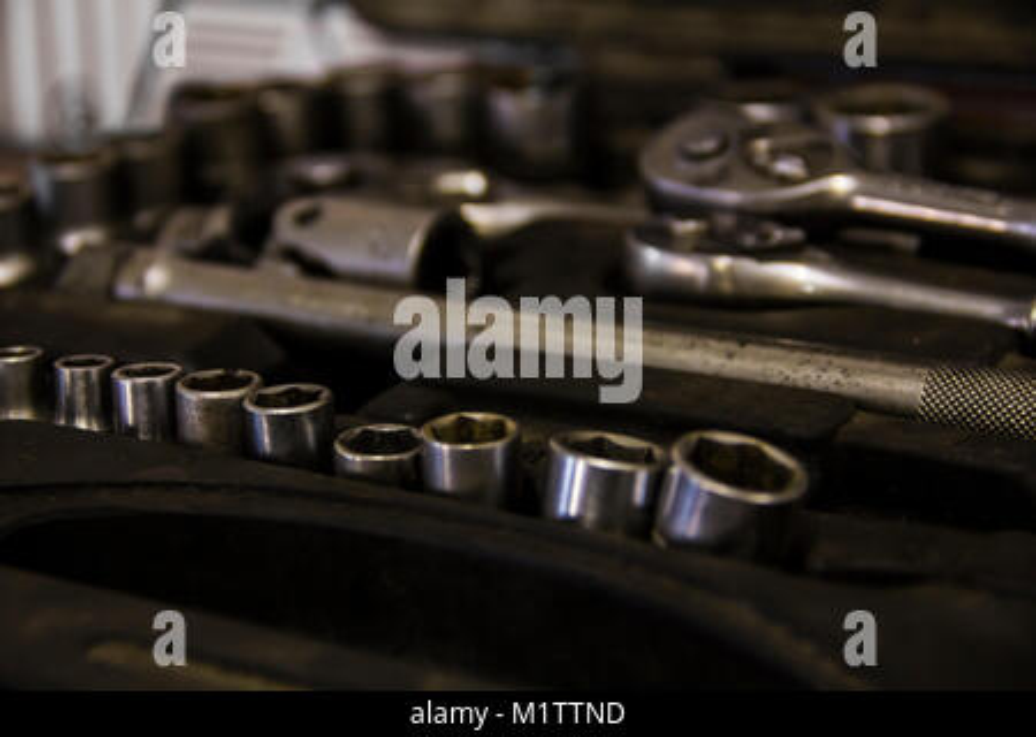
Between the socket opening at x=740, y=464 and the ratchet head at x=744, y=164, the one that would be longer end to end is the ratchet head.
The hex socket at x=728, y=496 has a width of 2 centimeters.
The distance separating the hex socket at x=728, y=496 and the ratchet head at x=744, y=164 is roughly 11 centimeters.
From where the picture was taken, the hex socket at x=728, y=496 is about 23 centimeters away.
